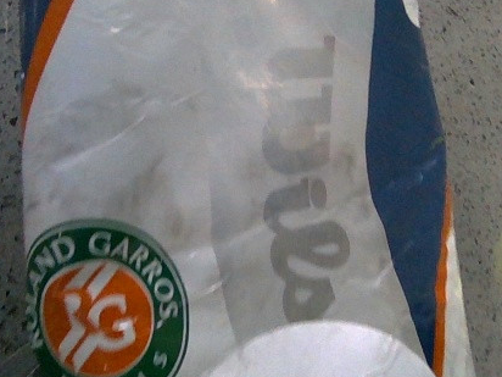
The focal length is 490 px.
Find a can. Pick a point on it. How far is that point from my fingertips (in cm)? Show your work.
Where the fingertips would meet: at (298, 315), depth ≈ 10.0 cm
Can: at (236, 188), depth ≈ 7.3 cm
Forward = object depth - fingertip depth = 7.3 - 10.0 = -2.7 cm
Right of the fingertips ≈ -1.1 cm
Down from the fingertips ≈ -2.5 cm
Distance = sqrt(forward^2 + right^2 + down^2) = sqrt((-2.7)^2 + (-1.1)^2 + (-2.5)^2) = 3.8 cm
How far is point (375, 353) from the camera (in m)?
0.078
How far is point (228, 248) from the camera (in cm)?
7.2
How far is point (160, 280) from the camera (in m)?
0.068
